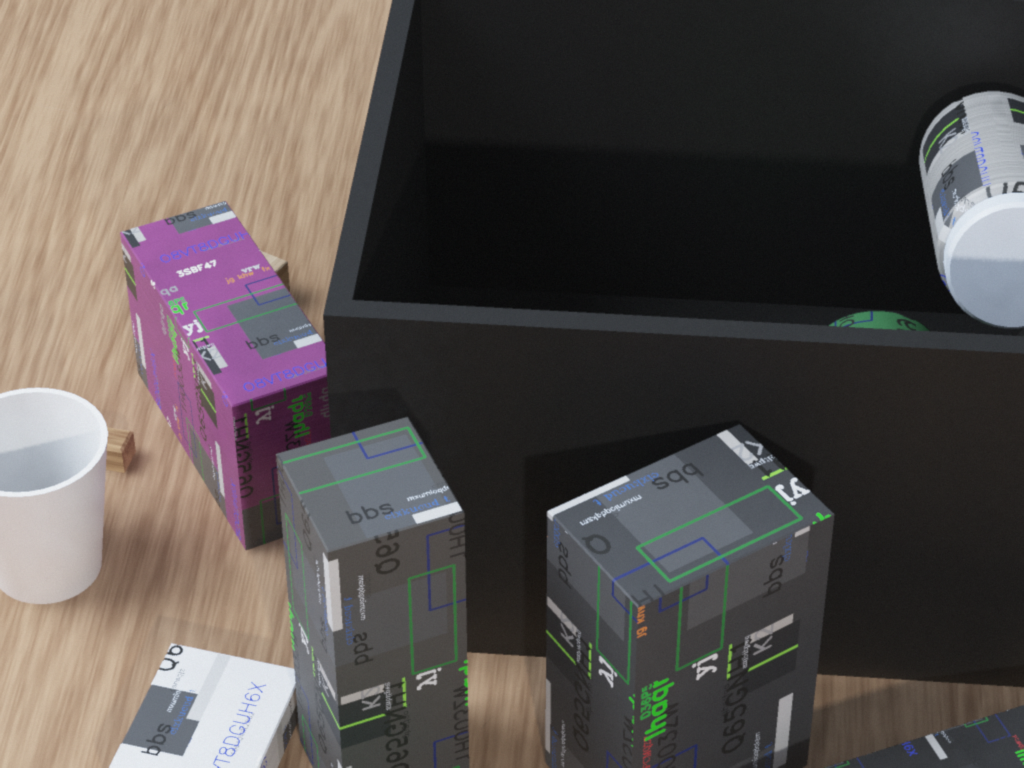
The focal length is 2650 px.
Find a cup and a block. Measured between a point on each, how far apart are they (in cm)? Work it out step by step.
Cup: at (59, 516), depth ≈ 133.2 cm
Block: at (119, 449), depth ≈ 144.3 cm
Gap in the image plane ≈ 3.4 cm
Depth gap = 144.3 − 133.2 = 11.1 cm
Total distance = √(gap in the image plane² + depth gap²) = √(3.4² + 11.1²) = 11.6 cm
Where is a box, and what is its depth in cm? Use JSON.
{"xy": [225, 358], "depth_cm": 136.8}
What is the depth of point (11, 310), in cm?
155.9
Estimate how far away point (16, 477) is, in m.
1.395
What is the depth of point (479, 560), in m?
1.309
